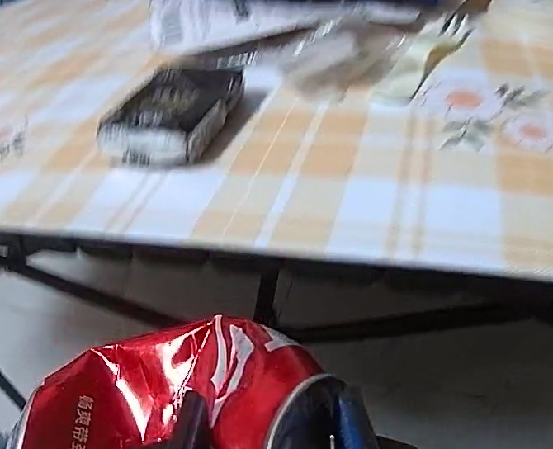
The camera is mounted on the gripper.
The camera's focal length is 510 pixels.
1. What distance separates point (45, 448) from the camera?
4 inches from the camera.
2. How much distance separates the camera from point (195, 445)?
Maybe 4 inches.
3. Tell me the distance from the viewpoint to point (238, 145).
Estimated at 9 inches.
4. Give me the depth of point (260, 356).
I'd say 5 inches.
